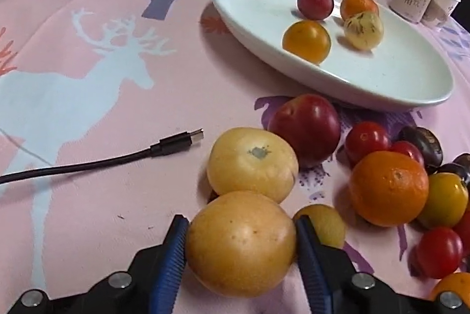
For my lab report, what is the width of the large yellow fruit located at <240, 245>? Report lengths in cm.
4.1 centimeters
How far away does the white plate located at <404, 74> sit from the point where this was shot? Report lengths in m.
0.275 meters
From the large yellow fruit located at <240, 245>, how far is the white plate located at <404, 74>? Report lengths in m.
0.269 meters
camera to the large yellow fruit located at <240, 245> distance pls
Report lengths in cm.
10.0 centimeters
